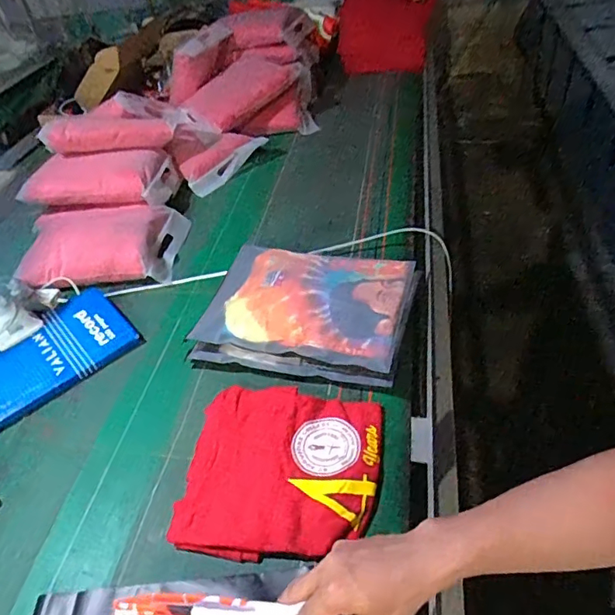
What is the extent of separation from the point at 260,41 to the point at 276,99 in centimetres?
26.2

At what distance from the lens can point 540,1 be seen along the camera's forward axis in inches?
83.89

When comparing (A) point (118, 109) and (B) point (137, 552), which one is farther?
(A) point (118, 109)

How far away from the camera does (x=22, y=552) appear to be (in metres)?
0.66

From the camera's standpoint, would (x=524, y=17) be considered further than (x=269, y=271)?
Yes

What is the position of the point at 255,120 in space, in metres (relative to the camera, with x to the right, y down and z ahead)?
(-0.139, -0.504, 1.381)

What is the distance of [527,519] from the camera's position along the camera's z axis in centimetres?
44.6

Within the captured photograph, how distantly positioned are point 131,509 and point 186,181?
842mm

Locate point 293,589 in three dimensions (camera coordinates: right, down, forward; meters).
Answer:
(-0.013, 0.260, 0.471)

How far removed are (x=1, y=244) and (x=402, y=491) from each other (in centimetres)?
97.6

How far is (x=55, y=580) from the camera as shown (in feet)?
2.04

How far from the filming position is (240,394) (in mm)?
769

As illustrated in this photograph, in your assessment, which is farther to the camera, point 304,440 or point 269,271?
point 269,271

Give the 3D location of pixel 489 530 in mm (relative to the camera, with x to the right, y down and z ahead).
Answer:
(159, 195, 446)

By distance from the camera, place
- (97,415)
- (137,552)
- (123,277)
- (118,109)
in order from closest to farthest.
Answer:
(137,552), (97,415), (123,277), (118,109)

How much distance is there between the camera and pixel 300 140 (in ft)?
4.77

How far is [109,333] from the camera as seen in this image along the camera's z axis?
902 mm

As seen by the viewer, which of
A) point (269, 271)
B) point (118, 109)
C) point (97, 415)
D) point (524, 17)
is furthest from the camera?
point (524, 17)

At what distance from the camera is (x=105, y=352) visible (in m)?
0.87

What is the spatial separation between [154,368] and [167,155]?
60.8cm

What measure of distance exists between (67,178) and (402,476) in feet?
3.08

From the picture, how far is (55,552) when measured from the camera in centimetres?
65.2

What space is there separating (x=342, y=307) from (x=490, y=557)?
44.8 centimetres
